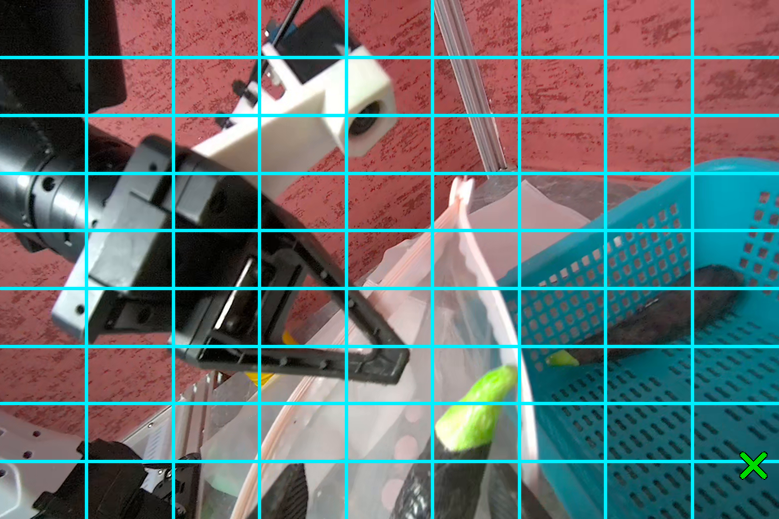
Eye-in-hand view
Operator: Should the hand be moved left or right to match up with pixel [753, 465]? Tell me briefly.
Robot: Right.
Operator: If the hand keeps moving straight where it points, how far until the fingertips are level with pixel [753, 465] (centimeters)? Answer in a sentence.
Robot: Pixel [753, 465] is 8.8cm ahead.
